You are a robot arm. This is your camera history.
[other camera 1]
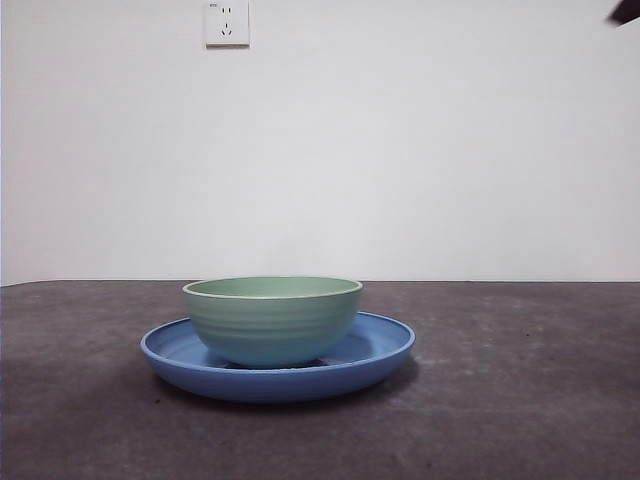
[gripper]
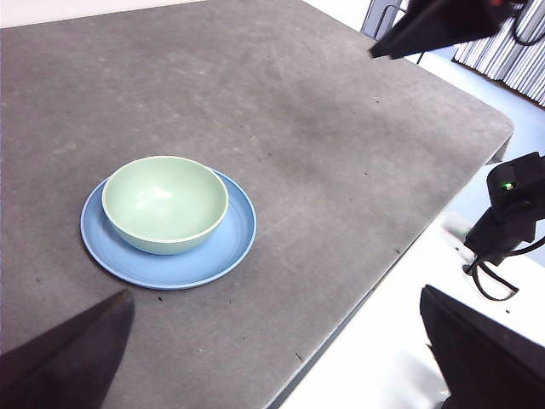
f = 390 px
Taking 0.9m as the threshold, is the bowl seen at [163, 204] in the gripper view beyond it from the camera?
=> Nope
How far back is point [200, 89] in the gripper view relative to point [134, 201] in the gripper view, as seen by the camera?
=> 0.237m
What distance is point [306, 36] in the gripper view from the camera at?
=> 0.997m
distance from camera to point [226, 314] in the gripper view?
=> 0.420m
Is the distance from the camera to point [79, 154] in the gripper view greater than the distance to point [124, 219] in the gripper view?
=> Yep
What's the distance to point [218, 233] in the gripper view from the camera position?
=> 0.484m
